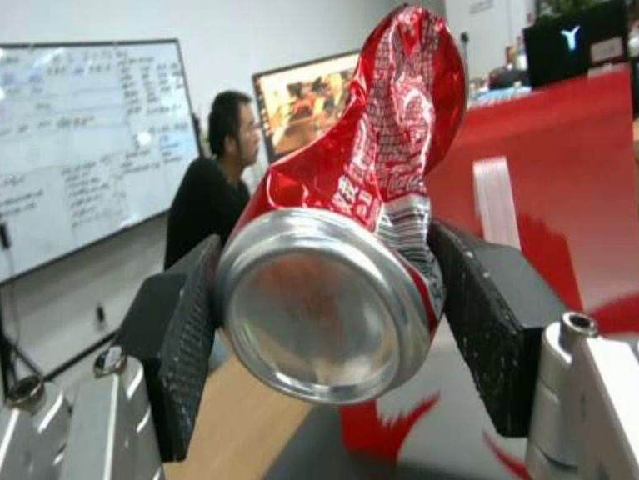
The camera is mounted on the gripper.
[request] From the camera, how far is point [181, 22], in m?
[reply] 2.87 metres
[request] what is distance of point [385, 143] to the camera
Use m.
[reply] 0.12 metres
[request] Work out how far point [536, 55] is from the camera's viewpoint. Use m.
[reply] 1.74 metres
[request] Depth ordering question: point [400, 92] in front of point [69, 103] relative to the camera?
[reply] yep
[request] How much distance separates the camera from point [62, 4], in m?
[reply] 2.19 metres
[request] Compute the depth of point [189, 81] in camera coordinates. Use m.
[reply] 2.92 metres
